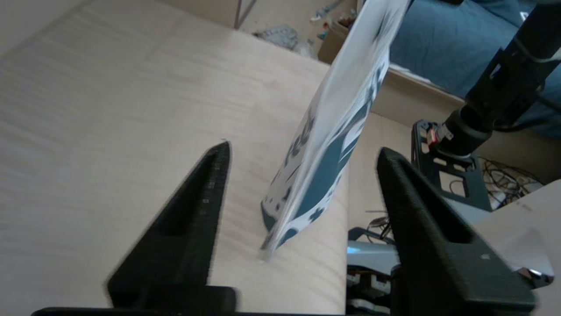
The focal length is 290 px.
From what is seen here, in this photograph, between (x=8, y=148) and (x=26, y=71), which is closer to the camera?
(x=8, y=148)

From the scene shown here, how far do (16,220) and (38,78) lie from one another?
143 mm

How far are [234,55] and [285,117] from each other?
0.364 ft

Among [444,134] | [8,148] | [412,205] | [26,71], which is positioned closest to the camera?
[412,205]

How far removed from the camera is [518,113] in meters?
0.49

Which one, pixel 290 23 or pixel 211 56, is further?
pixel 290 23

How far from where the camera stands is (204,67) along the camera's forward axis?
0.34m

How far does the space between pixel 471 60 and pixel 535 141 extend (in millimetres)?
651

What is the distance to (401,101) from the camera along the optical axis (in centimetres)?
143.5

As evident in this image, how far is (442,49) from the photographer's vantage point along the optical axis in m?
1.19

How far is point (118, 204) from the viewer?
0.22 m

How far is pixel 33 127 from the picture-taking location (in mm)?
235

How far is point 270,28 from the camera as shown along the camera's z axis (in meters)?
1.79

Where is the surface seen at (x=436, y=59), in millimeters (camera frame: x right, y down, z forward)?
(671, -448, 1215)

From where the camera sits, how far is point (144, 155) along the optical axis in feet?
0.82

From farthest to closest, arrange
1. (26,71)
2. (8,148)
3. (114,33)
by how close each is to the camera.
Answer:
(114,33)
(26,71)
(8,148)

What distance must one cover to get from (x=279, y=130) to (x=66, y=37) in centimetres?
24.7

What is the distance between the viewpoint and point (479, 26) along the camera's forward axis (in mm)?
1205

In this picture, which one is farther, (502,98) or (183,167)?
(502,98)

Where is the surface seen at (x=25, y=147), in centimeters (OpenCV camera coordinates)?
(-20.3, -1.2, 22.4)

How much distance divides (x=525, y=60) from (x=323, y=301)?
1.508ft

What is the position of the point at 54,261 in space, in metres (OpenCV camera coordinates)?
(-0.151, 0.065, 0.187)

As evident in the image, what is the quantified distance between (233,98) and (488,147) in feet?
5.57
